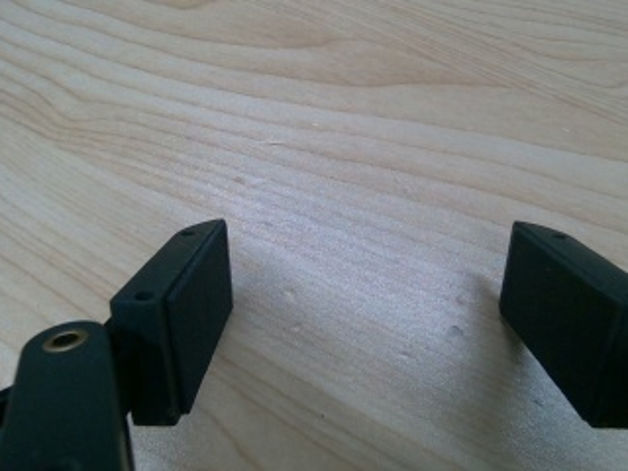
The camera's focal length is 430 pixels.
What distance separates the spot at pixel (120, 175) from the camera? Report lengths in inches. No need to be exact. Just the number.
5
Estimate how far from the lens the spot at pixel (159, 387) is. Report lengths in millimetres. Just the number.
66
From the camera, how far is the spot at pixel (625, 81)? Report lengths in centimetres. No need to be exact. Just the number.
14
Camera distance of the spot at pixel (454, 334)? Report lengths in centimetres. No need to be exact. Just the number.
10
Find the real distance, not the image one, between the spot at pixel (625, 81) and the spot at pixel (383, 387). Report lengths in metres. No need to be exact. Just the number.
0.13
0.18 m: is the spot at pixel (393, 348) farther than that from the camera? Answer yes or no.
no
